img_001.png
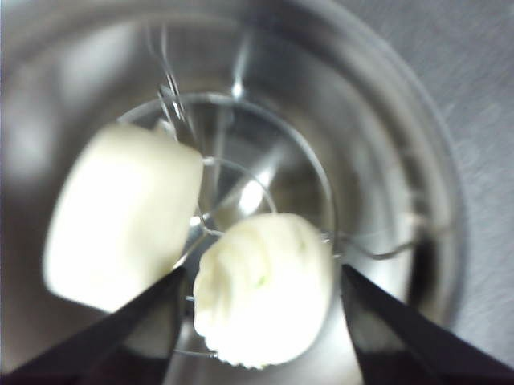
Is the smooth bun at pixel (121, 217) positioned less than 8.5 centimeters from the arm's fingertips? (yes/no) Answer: yes
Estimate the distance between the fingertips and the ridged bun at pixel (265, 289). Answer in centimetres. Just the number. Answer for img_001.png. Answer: 0.7
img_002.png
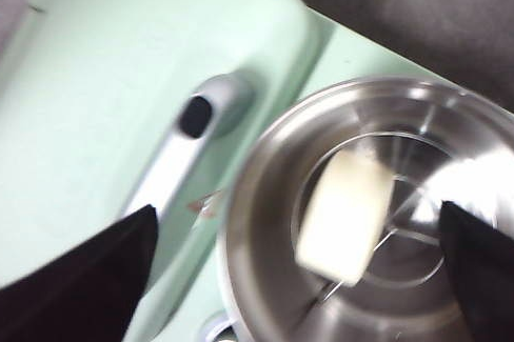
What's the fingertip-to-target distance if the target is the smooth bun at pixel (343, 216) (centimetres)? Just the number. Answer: 9.4
